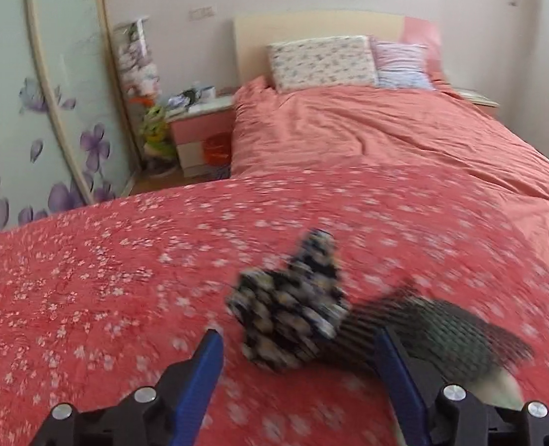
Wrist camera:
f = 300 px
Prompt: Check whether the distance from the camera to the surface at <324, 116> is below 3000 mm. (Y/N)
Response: Y

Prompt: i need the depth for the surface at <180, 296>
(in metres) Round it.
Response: approximately 0.22 m

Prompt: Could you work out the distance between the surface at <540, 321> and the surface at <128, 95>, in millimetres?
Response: approximately 2228 mm

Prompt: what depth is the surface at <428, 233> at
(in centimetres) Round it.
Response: approximately 25 cm

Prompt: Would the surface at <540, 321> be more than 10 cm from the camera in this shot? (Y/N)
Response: Y

